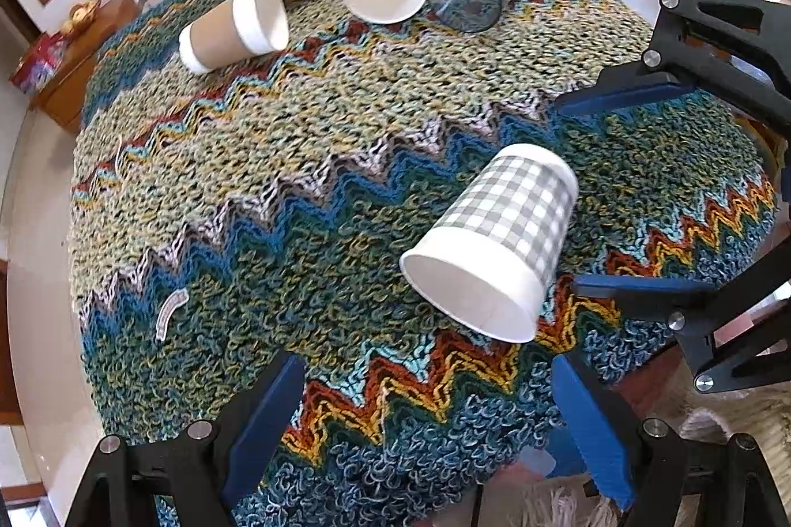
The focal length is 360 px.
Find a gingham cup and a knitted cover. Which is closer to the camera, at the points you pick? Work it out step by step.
Gingham cup: at (495, 244), depth: about 14.1 cm
Knitted cover: at (319, 244), depth: about 21.3 cm
Comparison: 14.1 < 21.3
Closer to the camera: gingham cup
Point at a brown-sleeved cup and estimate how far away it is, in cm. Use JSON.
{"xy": [233, 31], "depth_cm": 20.7}
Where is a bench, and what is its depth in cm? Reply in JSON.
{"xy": [308, 152], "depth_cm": 22.6}
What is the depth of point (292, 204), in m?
0.220
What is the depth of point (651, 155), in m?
0.234
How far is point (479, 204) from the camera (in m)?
0.155
